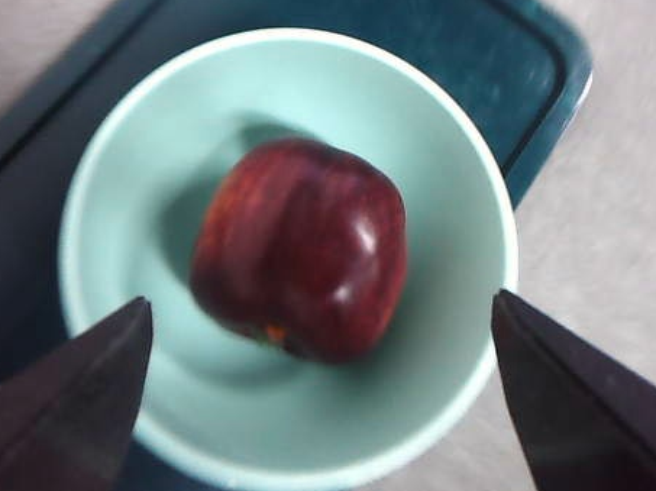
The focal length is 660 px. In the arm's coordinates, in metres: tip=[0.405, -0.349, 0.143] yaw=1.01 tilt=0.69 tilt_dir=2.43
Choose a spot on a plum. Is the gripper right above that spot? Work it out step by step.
Plum: at (301, 248)
Where the gripper would land: (301, 334)
Error right in the image: about 0.000 m
Error up in the image: about 0.023 m
Image right, in the arm's axes = (cos(yaw), sin(yaw)) = (cos(1.01), sin(1.01)) = (0.532, 0.847)
Image up, in the arm's axes = (-sin(yaw), cos(yaw)) = (-0.847, 0.532)
Move = error right * image right + error up * image up = 0.000 * (0.532, 0.847) + 0.023 * (-0.847, 0.532) = (-0.019, 0.012) m
Target = tip + move = (0.405, -0.349) + (-0.019, 0.012) = (0.386, -0.337) m
Length of the move = sqrt((-0.019)^2 + 0.012^2) = 0.022 m
Lined up (within 0.02 m)? 0.022 >= 0.02, so no
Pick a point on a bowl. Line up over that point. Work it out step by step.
Bowl: at (113, 226)
Where the gripper would land: (301, 334)
Error right in the image: about -0.055 m
Error up in the image: about 0.031 m
Image right, in the arm's axes = (cos(yaw), sin(yaw)) = (cos(1.01), sin(1.01)) = (0.532, 0.847)
Image up, in the arm's axes = (-sin(yaw), cos(yaw)) = (-0.847, 0.532)
Move = error right * image right + error up * image up = -0.055 * (0.532, 0.847) + 0.031 * (-0.847, 0.532) = (-0.056, -0.030) m
Target = tip + move = (0.405, -0.349) + (-0.056, -0.030) = (0.349, -0.379) m
Length of the move = sqrt((-0.056)^2 + (-0.030)^2) = 0.064 m
Lined up before moving (within 0.02 m)? 0.064 >= 0.02, so no
